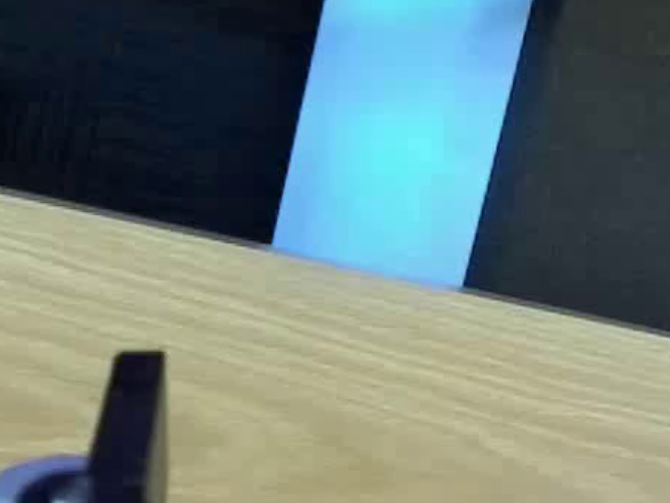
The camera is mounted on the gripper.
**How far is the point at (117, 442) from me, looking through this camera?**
12.8 cm from the camera.

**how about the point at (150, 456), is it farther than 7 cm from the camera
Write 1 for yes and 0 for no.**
1

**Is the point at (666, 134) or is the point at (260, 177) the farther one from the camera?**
The point at (260, 177) is farther.

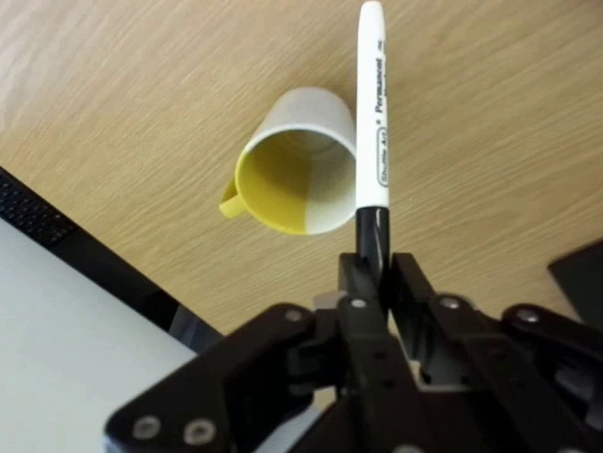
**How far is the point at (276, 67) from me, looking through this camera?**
39.1 cm from the camera.

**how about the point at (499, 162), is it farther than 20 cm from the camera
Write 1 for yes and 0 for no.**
1

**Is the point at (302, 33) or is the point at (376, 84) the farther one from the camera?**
The point at (302, 33) is farther.

